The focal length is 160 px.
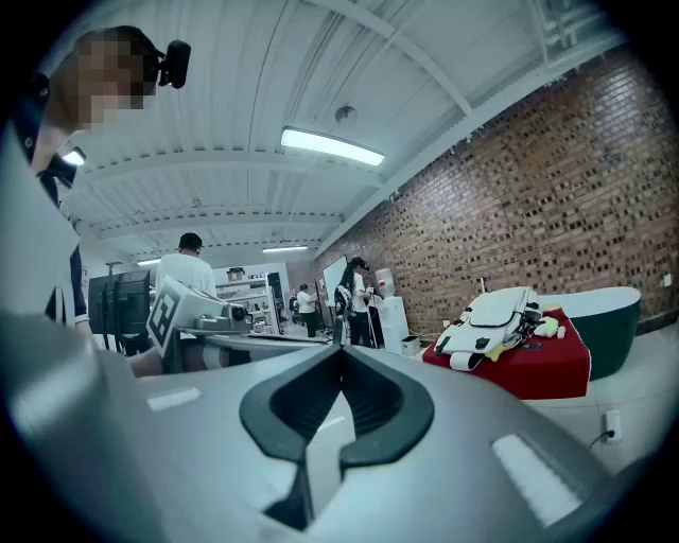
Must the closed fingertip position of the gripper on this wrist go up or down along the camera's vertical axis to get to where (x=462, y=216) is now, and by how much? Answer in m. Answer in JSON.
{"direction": "up", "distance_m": 0.637}

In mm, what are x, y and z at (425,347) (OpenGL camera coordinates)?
(1218, -1169, -2065)

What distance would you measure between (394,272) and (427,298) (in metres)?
0.693

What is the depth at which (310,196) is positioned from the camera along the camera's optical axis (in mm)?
2755

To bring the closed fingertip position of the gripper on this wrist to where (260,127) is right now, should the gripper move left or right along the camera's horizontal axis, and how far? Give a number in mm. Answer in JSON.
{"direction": "left", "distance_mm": 868}

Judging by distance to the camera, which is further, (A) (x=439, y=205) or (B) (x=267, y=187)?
(B) (x=267, y=187)

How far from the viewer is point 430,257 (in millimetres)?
1965

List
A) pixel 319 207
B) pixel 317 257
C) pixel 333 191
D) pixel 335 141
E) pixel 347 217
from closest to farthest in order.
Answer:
1. pixel 335 141
2. pixel 333 191
3. pixel 319 207
4. pixel 347 217
5. pixel 317 257

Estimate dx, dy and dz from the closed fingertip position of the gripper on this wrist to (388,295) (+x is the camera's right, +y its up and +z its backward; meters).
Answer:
(0.703, -0.364, -2.263)

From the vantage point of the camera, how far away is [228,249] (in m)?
3.695

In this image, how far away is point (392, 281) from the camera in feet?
7.896

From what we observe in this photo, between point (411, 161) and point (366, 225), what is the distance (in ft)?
4.511

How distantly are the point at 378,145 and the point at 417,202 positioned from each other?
0.949 meters

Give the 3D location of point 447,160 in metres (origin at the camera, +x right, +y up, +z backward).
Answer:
(1.273, 1.318, -1.538)

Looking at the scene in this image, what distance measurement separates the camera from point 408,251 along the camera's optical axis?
2.250 m

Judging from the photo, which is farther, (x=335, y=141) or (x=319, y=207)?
(x=319, y=207)

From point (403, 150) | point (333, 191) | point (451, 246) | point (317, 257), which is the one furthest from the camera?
point (317, 257)

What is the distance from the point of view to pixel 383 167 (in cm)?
230.3

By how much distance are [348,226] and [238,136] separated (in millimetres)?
2651

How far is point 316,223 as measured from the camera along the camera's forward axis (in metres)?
3.444

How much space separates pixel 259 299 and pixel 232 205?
247.1 cm

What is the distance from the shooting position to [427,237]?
77.46 inches

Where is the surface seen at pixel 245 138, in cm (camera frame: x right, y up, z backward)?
(-107.9, 143.6, -131.6)

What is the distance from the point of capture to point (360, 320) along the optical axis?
231.5 centimetres

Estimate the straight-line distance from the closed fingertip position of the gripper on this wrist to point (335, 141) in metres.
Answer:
1.764

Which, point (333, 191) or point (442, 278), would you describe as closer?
point (442, 278)

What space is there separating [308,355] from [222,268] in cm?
485.8
